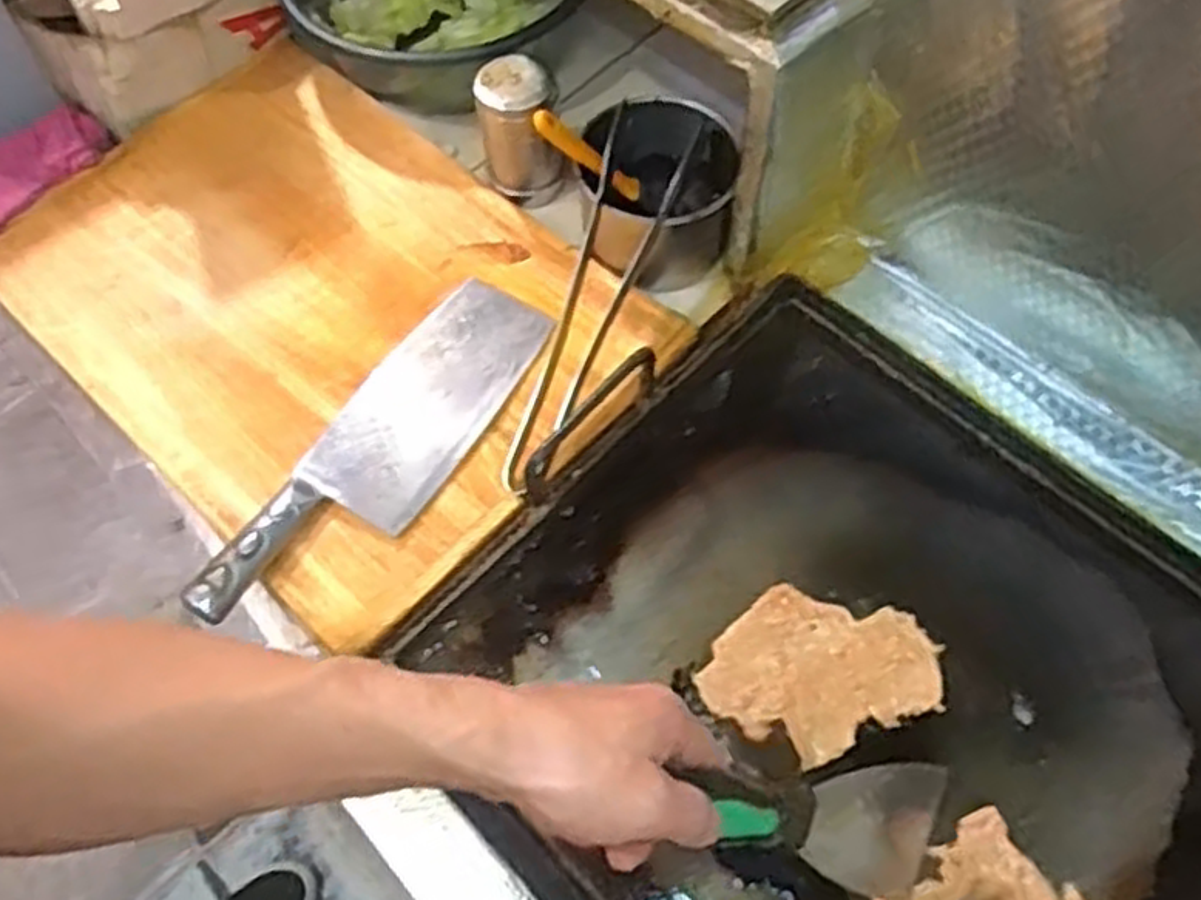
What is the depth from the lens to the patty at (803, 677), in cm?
63.0
